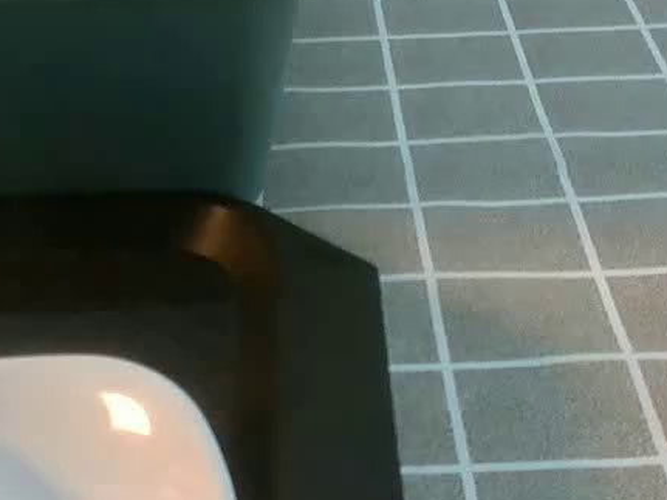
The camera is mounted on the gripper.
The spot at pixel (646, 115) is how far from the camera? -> The camera is 431 millimetres from the spot at pixel (646, 115).
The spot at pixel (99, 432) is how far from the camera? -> The camera is 293 millimetres from the spot at pixel (99, 432).
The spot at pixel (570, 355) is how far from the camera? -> The camera is 337 millimetres from the spot at pixel (570, 355).
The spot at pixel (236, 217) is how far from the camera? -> The camera is 362 millimetres from the spot at pixel (236, 217).
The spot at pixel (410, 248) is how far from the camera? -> The camera is 378 millimetres from the spot at pixel (410, 248).
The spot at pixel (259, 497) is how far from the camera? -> The camera is 274 millimetres from the spot at pixel (259, 497).
